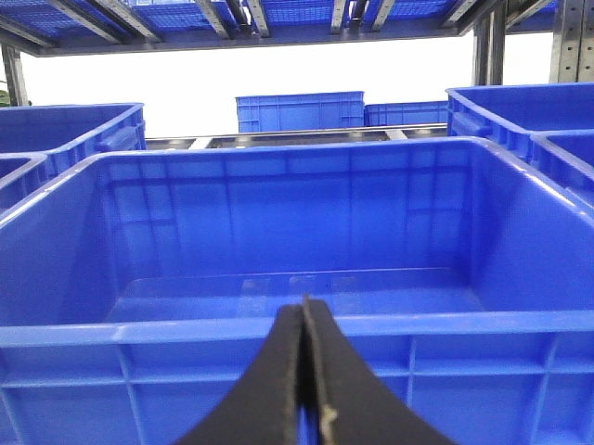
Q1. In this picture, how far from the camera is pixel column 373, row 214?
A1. Maybe 52.8 cm.

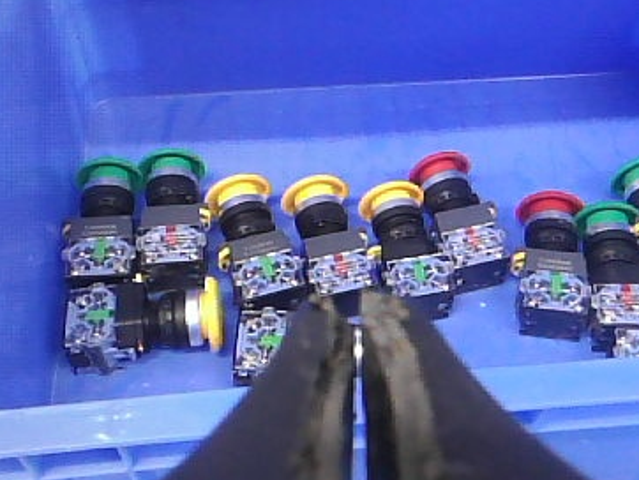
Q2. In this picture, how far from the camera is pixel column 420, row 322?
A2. Maybe 11.0 cm.

